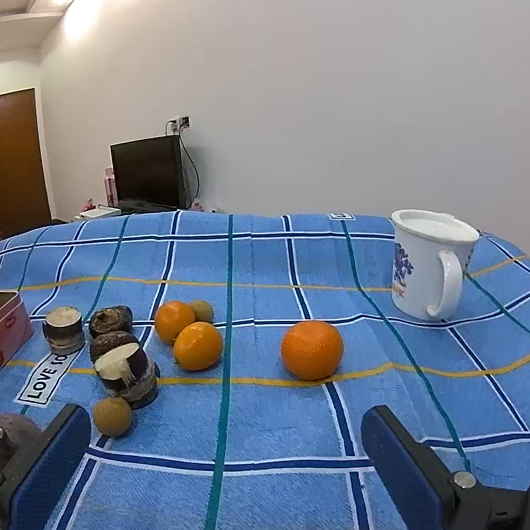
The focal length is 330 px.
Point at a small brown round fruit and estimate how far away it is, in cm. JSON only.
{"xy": [112, 413], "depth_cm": 19.4}
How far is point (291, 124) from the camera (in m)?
1.265
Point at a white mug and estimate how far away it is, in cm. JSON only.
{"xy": [433, 244], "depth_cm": 25.4}
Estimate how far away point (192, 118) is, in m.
1.643
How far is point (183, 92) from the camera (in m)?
1.604
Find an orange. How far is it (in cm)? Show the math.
Position in the image: (311, 346)
Opposite edges: (280, 350), (343, 350)
Apparent span = 343 - 280 = 63 px
True span: about 4.7 cm
Depth = focal length * true span / apparent span = 330 * 4.7 / 63 = 24.6 cm
